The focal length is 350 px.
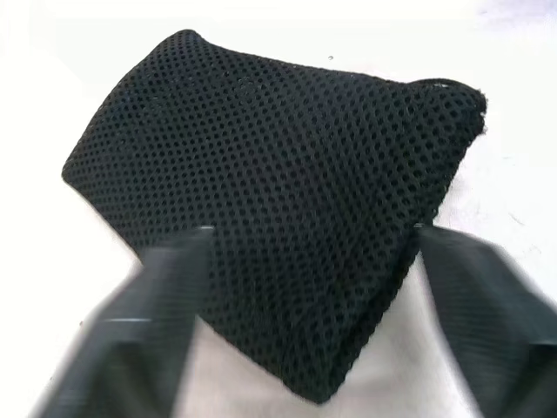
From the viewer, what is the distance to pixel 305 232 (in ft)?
0.357

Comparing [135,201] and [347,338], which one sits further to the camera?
[135,201]

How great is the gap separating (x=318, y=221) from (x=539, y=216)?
0.071 m

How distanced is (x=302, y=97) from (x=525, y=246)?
0.292ft

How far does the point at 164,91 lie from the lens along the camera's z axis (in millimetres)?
150

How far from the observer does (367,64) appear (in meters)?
0.134

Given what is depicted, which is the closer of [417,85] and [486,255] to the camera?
[486,255]

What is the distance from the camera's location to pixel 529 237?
0.108 metres

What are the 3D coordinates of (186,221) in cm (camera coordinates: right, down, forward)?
(-3.4, 0.4, 12.7)

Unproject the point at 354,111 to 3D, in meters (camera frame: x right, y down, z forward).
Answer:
(0.025, -0.033, 0.114)

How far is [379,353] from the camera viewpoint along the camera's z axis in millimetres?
104

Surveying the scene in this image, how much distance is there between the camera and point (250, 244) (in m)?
0.113

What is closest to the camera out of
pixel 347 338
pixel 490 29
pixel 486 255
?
pixel 486 255

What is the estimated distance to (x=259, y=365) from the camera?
10.1 cm

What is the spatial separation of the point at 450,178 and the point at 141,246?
4.43 inches

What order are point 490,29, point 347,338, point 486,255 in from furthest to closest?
point 490,29, point 347,338, point 486,255

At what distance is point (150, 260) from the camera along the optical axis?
0.075 meters

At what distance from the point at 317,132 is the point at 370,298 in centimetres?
5.7

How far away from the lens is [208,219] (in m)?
0.122

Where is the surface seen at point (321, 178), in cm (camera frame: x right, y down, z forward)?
(1.4, -1.0, 11.3)

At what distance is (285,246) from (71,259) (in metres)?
0.105

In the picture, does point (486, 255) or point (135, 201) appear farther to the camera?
point (135, 201)

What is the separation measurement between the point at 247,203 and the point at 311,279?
35mm
